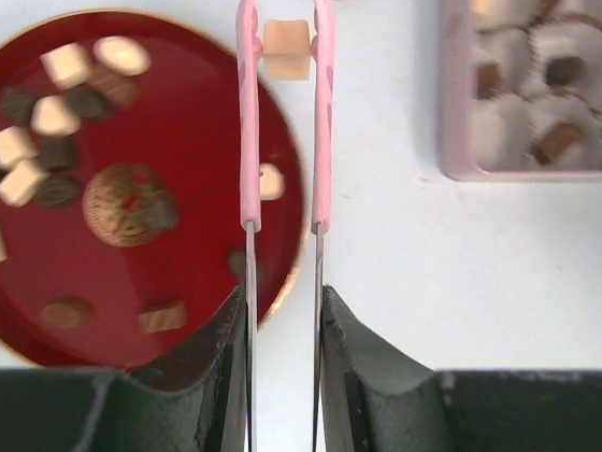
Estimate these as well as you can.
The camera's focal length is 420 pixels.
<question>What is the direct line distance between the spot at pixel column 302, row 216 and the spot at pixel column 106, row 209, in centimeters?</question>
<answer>~16.4 centimeters</answer>
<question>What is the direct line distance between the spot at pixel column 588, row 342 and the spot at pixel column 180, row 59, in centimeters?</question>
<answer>~43.4 centimeters</answer>
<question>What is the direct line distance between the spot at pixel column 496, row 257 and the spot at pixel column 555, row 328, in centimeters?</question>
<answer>~8.6 centimeters</answer>
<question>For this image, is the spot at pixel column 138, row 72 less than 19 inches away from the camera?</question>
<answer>yes</answer>
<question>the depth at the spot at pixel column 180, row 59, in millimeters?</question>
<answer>~345 millimeters</answer>
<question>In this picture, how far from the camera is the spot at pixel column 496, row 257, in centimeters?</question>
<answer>~37.1 centimeters</answer>
